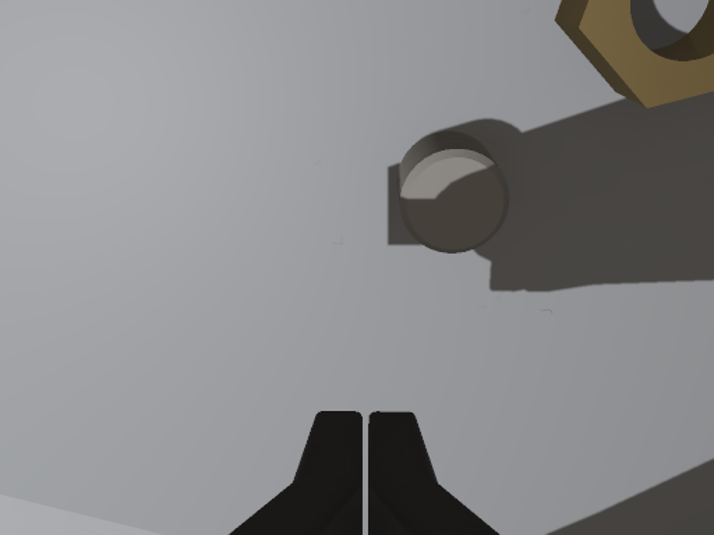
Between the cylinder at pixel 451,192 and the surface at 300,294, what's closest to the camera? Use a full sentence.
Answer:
The nearer to the camera, of the cylinder at pixel 451,192 and the surface at 300,294, is the cylinder at pixel 451,192.
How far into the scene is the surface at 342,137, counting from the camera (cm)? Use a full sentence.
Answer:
The surface at 342,137 appears at a camera distance of 16.9 cm.
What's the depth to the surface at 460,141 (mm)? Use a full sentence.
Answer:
Measured from the camera, the surface at 460,141 is 157 mm away.
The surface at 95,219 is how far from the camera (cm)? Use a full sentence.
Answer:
Relative to the camera, the surface at 95,219 sits at a depth of 17.9 cm.
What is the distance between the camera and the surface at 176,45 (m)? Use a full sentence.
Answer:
Along the camera's viewing axis, the surface at 176,45 is 0.162 m out.
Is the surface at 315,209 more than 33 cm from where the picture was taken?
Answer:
no
